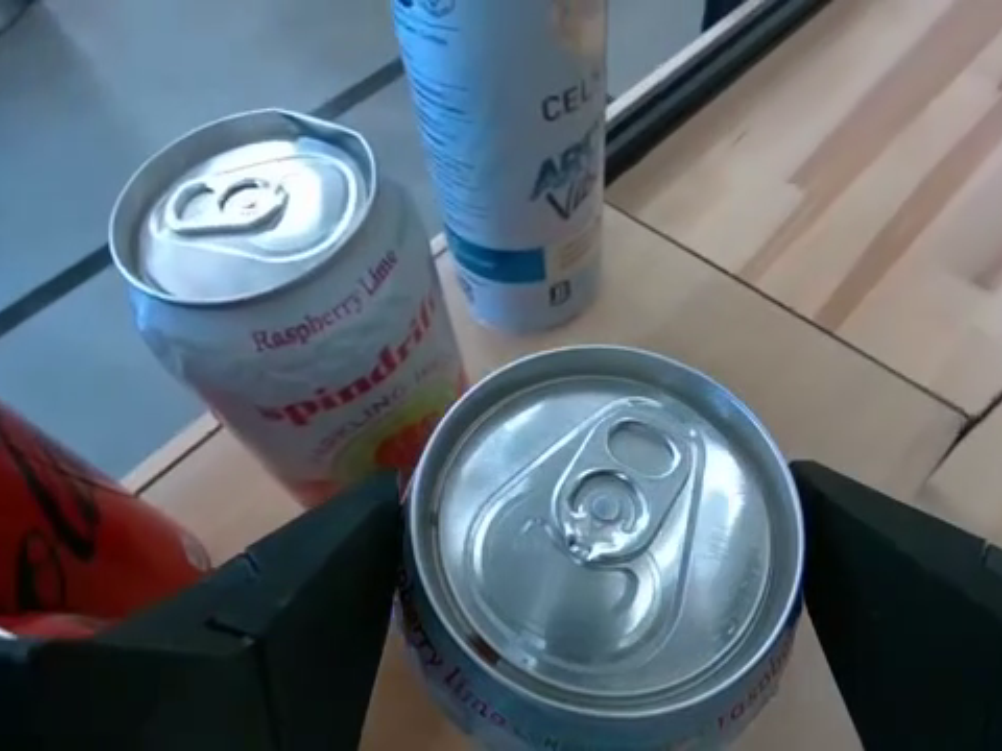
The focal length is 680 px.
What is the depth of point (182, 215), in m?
0.134
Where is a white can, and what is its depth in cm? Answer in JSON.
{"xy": [502, 59], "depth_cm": 16.1}
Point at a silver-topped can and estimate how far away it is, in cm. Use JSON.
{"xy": [600, 585], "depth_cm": 8.8}
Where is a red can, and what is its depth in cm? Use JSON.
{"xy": [7, 533], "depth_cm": 13.1}
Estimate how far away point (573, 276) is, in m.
0.238
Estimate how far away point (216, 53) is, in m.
2.042
